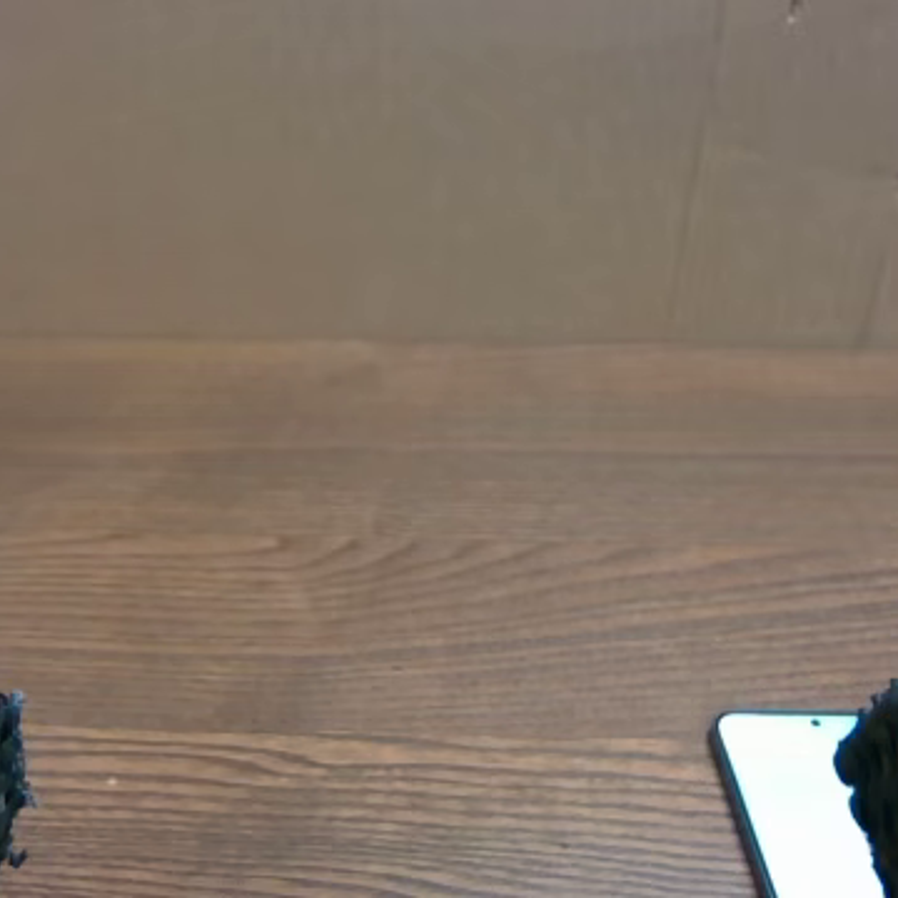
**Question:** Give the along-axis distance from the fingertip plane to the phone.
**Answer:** 143 millimeters

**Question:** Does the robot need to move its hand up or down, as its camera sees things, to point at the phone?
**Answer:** Down

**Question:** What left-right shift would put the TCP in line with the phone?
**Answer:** Right: 130 millimeters

